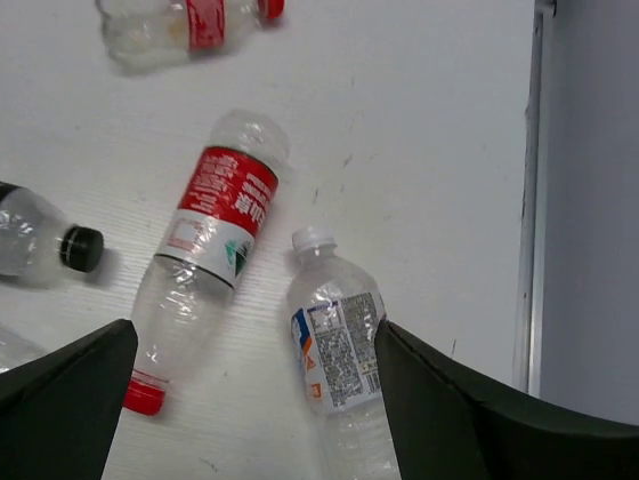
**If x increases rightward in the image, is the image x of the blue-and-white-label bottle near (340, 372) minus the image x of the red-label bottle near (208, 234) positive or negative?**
positive

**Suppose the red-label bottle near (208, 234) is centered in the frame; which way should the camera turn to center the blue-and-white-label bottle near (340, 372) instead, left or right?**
right

